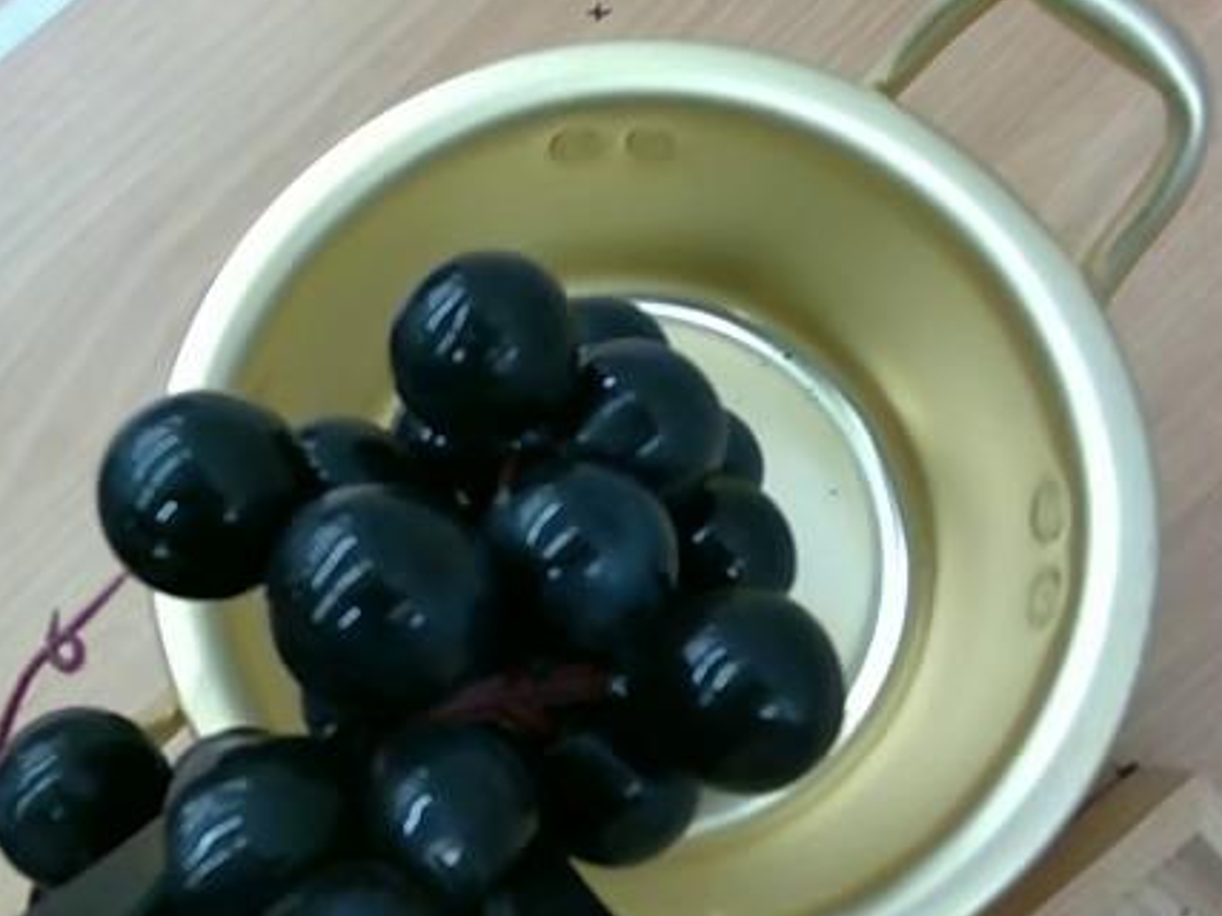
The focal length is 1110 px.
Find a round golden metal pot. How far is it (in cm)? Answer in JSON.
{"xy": [905, 333], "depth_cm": 21.4}
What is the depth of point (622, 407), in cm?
11.4
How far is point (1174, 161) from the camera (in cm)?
17.2
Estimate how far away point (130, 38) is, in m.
0.289
